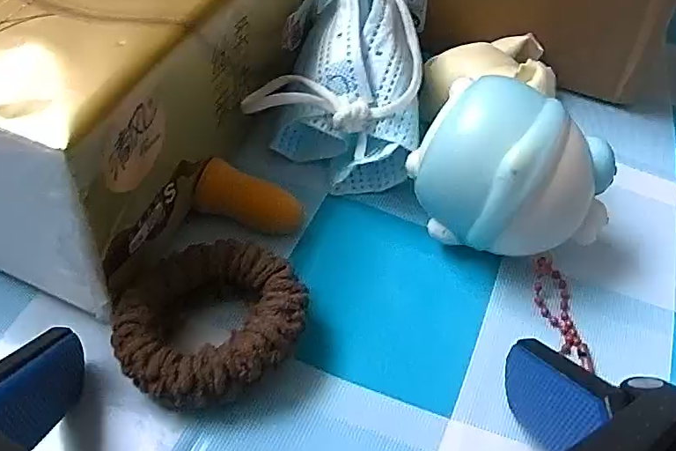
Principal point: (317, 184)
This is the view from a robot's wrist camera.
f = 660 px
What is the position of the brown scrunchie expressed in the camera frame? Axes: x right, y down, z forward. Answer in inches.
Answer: (-0.7, 0.8, 6.2)
